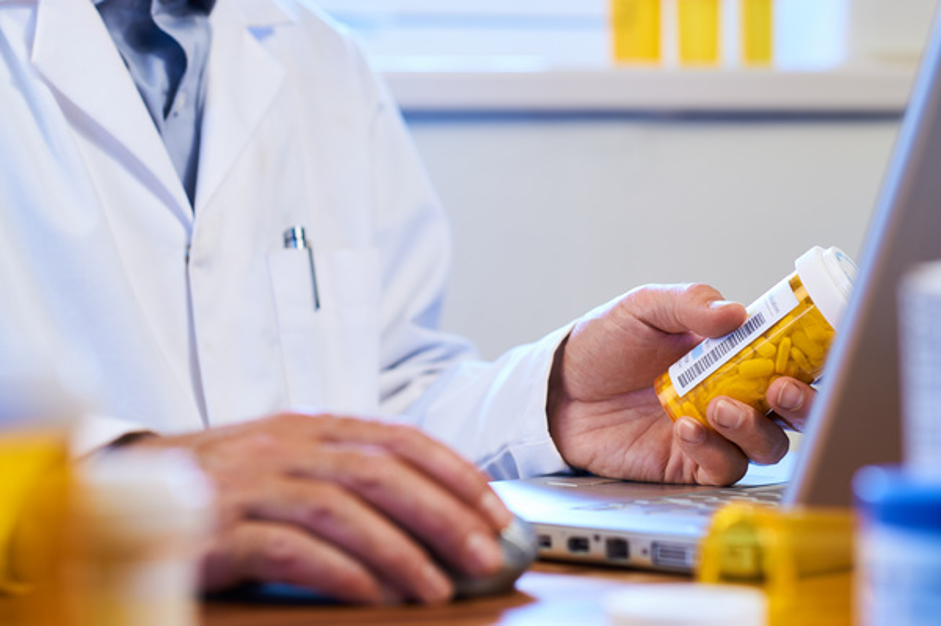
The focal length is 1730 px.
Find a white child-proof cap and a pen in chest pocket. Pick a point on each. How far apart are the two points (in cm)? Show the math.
White child-proof cap: pixel (827, 280), depth ≈ 64.9 cm
Pen in chest pocket: pixel (298, 243), depth ≈ 96.9 cm
Offset across the image ≈ 23.1 cm
Depth offset = 96.9 - 64.9 = 32.0 cm
Total distance = √(offset across the image² + depth offset²) = √(23.1² + 32.0²) = 39.5 cm
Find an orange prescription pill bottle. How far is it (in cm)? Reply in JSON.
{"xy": [766, 341], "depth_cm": 67.4}
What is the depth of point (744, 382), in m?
0.69
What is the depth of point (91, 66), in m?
0.90
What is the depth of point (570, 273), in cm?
123.7
